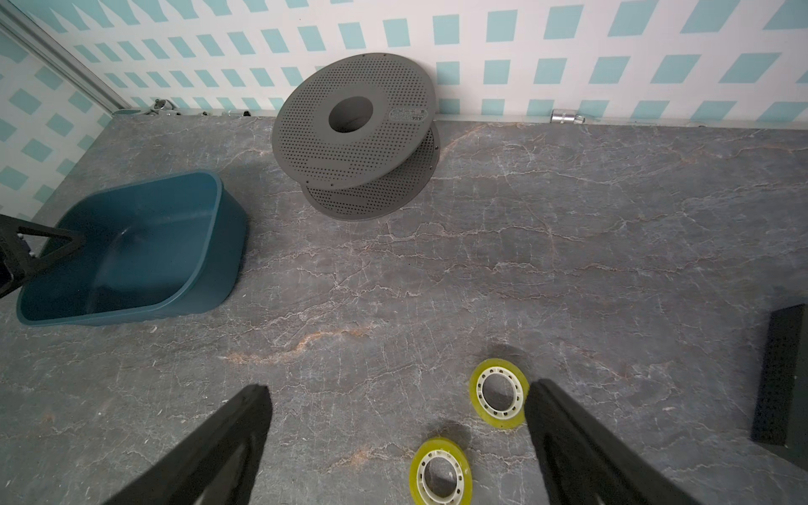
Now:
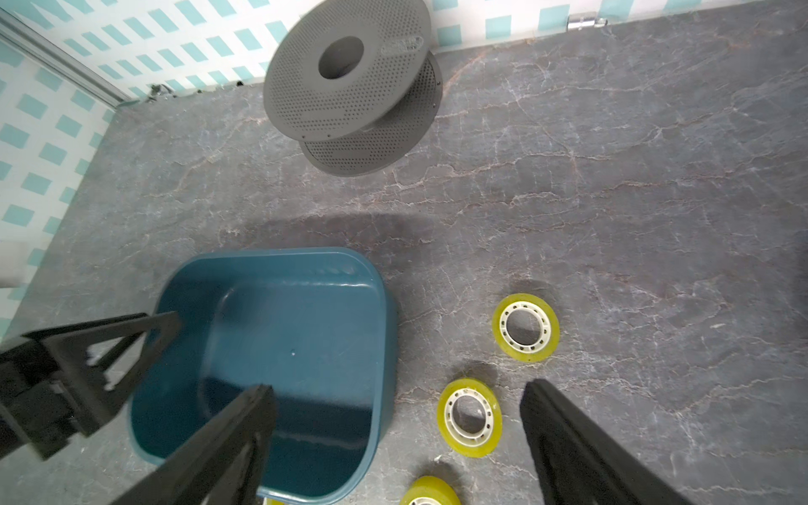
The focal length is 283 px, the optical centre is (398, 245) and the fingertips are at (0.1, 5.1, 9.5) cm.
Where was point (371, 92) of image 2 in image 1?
[376, 152]
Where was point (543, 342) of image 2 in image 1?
[515, 409]
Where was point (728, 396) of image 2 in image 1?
[676, 478]
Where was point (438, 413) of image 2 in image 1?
[410, 472]
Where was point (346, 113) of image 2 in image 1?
[350, 167]
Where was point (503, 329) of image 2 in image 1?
[479, 392]
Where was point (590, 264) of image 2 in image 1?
[561, 337]
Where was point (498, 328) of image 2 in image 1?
[475, 391]
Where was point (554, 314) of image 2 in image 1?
[526, 382]
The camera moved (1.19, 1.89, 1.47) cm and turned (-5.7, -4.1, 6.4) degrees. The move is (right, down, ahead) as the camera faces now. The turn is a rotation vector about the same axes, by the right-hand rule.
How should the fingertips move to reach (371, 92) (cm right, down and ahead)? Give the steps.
Match in image 1: (376, 152)
Lens distortion: small, but non-square pixels can throw off triangulation
Depth by eye ≈ 27.1 cm
Right of the camera ≈ -2.5 cm
Down from the camera ≈ -13.6 cm
From the fingertips = (right, down, depth) - fingertips = (-2.5, -13.6, 27.1) - (0.1, 5.1, 9.5) = (-2.6, -18.7, 17.6) cm
Would the fingertips close on that exact spot? no
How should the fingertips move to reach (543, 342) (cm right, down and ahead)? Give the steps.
Match in image 1: (515, 409)
Lens distortion: small, but non-square pixels can throw off triangulation
Depth by eye ≈ 21.4 cm
Right of the camera ≈ 11.0 cm
Down from the camera ≈ 6.9 cm
From the fingertips = (right, down, depth) - fingertips = (11.0, 6.9, 21.4) - (0.1, 5.1, 9.5) = (10.9, 1.8, 11.9) cm
Would the fingertips close on that exact spot? no
